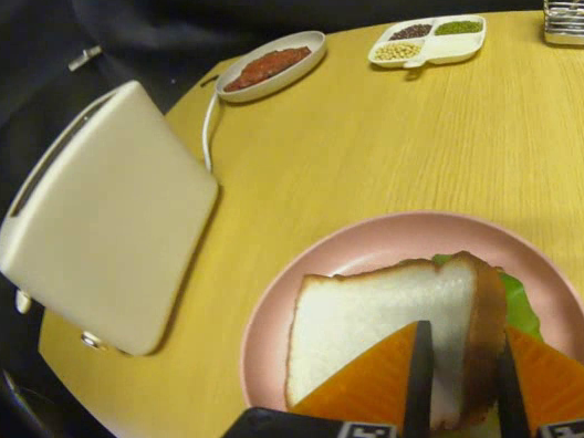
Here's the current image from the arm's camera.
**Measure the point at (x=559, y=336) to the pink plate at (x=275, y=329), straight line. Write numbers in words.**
Sixteen centimetres

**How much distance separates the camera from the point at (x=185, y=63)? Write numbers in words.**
Eighty-three centimetres

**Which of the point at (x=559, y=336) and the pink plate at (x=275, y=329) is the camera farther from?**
The pink plate at (x=275, y=329)

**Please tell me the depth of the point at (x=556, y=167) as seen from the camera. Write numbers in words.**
Twenty centimetres

